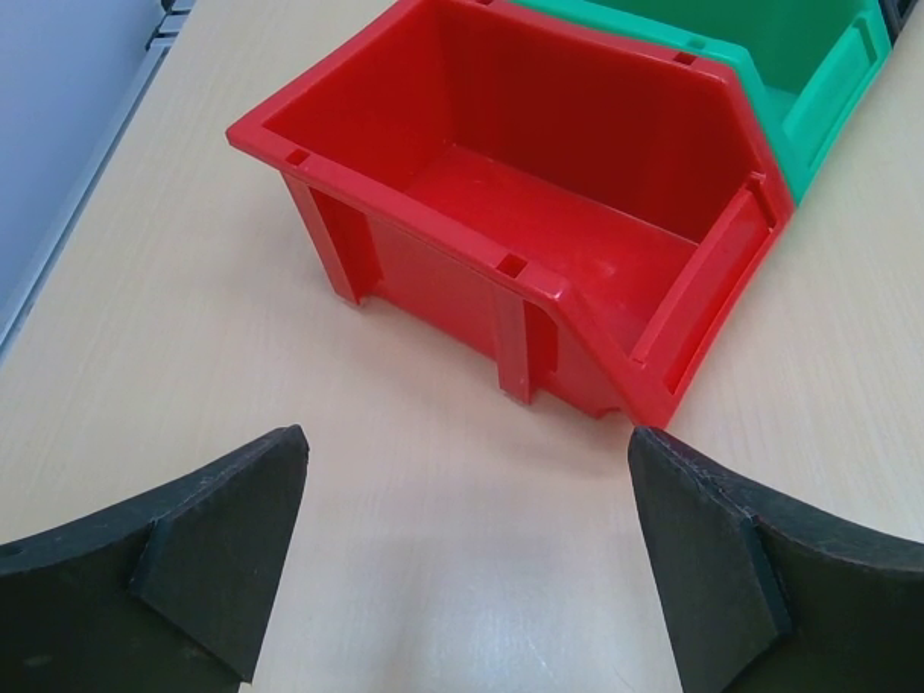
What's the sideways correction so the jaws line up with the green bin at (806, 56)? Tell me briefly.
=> Should be 16.4 cm right.
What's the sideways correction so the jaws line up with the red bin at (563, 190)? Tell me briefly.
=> Should be 4.1 cm right.
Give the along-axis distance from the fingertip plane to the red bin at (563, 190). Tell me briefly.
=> Around 16.7 cm to go.
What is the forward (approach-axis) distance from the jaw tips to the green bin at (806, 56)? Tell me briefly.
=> About 22.6 cm, forward only.
